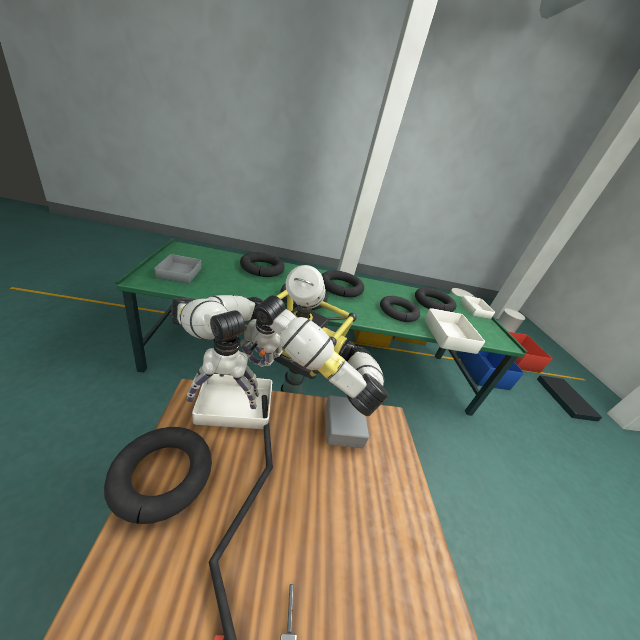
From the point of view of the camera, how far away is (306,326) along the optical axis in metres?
0.968

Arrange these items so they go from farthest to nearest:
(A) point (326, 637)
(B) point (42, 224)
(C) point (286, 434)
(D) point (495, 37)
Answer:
(B) point (42, 224)
(D) point (495, 37)
(C) point (286, 434)
(A) point (326, 637)

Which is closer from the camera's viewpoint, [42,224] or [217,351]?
[217,351]

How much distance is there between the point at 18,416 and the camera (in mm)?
1920

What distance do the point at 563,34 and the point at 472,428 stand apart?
504.4cm

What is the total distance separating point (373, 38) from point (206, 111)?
2391 millimetres

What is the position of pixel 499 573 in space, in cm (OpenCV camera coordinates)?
(111.1, 157.0, 176.0)

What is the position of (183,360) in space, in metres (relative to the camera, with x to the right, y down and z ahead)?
(-1.269, 0.377, 2.643)

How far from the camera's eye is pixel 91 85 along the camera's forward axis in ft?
12.474

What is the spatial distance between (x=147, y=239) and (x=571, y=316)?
22.659ft

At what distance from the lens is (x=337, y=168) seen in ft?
14.464

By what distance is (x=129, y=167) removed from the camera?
14.239 ft

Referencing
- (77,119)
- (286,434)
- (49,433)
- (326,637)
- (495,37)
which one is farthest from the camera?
(77,119)

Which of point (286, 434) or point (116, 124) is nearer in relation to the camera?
point (286, 434)

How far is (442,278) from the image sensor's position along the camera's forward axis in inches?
216.02

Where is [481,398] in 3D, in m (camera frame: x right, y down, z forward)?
(1.537, 0.747, 2.706)

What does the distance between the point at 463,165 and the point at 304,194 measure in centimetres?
251.8

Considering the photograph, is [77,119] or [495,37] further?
[77,119]

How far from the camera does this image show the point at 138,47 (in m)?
3.608

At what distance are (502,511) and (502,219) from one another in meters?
4.574

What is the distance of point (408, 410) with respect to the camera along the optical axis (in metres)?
2.728

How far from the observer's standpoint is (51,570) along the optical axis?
136.8 cm

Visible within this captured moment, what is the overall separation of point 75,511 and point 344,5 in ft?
17.944
